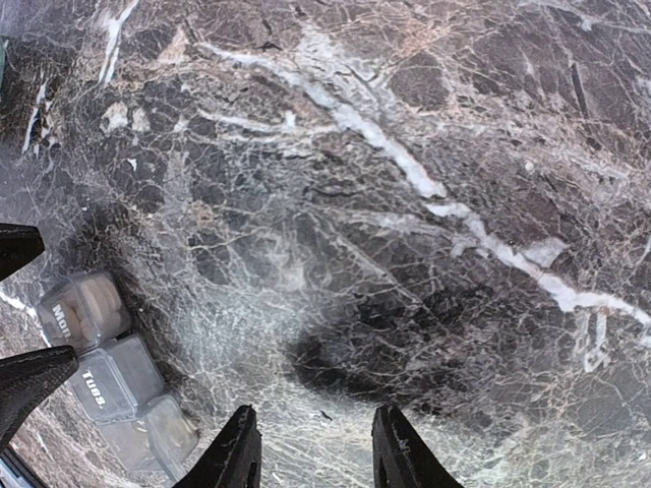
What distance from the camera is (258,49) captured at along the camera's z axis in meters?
0.097

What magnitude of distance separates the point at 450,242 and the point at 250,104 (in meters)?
0.072

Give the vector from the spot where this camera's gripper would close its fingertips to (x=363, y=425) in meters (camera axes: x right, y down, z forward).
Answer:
(0.016, 0.010, 0.014)

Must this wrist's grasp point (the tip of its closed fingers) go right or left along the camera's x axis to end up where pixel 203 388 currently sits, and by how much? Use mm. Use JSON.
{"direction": "left", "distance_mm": 44}

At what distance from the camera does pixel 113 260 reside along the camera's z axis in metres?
0.125

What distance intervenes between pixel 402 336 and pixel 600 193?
0.074 meters

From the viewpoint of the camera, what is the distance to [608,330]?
0.081 metres

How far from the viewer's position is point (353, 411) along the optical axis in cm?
10.7

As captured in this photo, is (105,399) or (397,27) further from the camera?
(105,399)

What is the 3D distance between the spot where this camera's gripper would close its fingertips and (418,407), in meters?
0.034

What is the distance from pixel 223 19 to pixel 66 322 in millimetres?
125

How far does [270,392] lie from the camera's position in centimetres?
11.4

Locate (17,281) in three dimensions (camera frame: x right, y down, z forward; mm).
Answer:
(-175, 21, 152)

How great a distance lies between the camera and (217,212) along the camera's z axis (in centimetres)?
10.9

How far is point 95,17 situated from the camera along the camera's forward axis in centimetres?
11.2

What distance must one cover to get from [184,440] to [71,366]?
55 millimetres

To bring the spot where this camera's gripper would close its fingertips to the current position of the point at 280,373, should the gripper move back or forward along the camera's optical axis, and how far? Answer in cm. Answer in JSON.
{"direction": "forward", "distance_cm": 1.8}

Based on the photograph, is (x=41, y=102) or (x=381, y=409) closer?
(x=381, y=409)

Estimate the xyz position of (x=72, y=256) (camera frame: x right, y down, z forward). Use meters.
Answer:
(-0.111, 0.005, 0.132)

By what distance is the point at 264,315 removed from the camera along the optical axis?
11.0cm

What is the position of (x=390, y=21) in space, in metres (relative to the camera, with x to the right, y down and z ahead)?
(0.022, -0.065, 0.086)

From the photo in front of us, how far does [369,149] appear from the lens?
0.094 m

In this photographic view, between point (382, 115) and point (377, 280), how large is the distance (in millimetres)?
47

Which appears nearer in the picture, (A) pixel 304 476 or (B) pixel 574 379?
(B) pixel 574 379

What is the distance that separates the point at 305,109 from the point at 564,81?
78 millimetres
